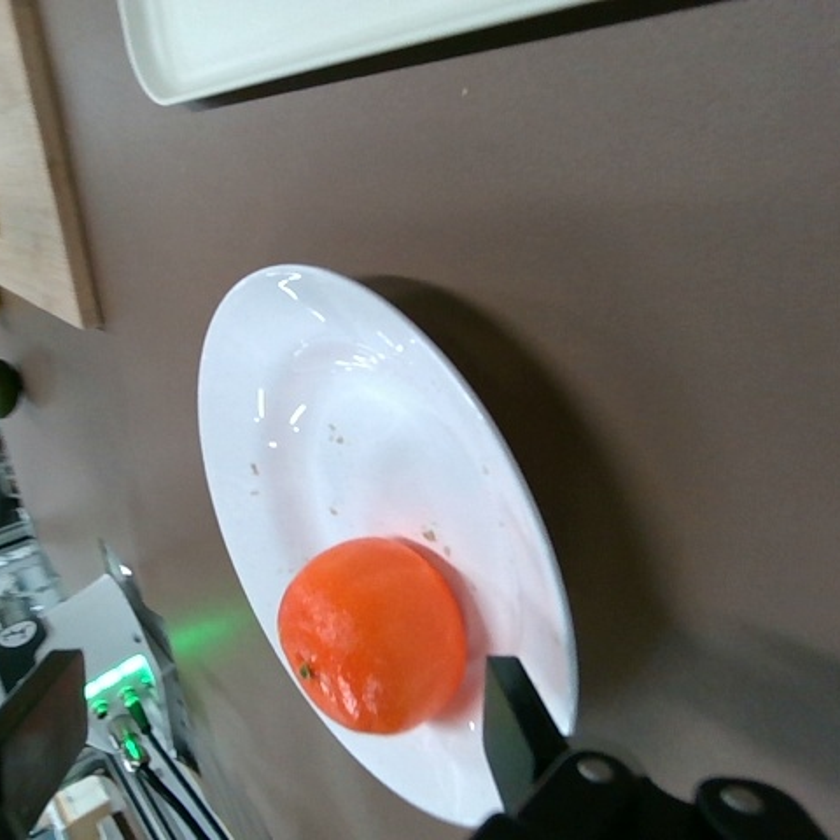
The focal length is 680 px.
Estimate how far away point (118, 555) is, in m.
0.738
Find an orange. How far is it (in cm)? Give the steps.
Position in the image: (368, 620)
Edges: (330, 548), (418, 723)
Span in the image = sqrt((418 - 330)^2 + (723 - 548)^2) = 196 px
Physical span ≈ 6.6 cm
Depth = focal length * physical span / span in the image = 680 * 6.6 / 196 = 22.9 cm
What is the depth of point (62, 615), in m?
0.700
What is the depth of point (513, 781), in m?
0.123
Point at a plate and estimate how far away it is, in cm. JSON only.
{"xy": [343, 429], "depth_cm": 27.5}
